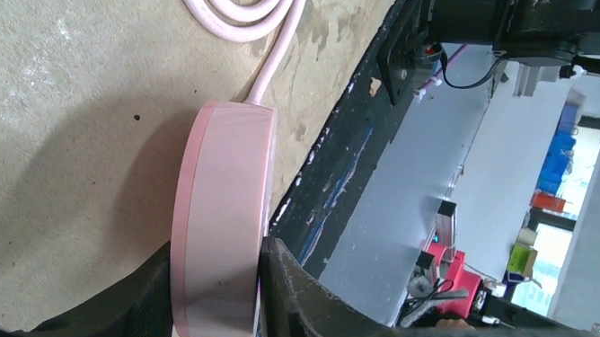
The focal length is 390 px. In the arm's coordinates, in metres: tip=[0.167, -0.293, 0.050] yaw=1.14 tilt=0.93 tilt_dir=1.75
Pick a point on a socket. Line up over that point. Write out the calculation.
Socket: at (222, 223)
Going straight down, the gripper lands at: (149, 207)
Error right in the image ≈ -0.017 m (as if seen from straight overhead; perspective puts the point's pixel right of the landing spot)
Error up in the image ≈ 0.022 m (as if seen from straight overhead; perspective puts the point's pixel below the landing spot)
Image right, in the arm's axes = (cos(yaw), sin(yaw)) = (cos(1.14), sin(1.14)) = (0.418, 0.909)
Image up, in the arm's axes = (-sin(yaw), cos(yaw)) = (-0.909, 0.418)
Move = error right × image right + error up × image up = -0.017 × (0.418, 0.909) + 0.022 × (-0.909, 0.418) = (-0.027, -0.006) m
New position = tip + move = (0.167, -0.293) + (-0.027, -0.006) = (0.140, -0.299) m
Length of the move = √((-0.027)² + (-0.006)²) = 0.028 m
Lined up already (within 0.02 m)? 0.028 ≥ 0.02, so no
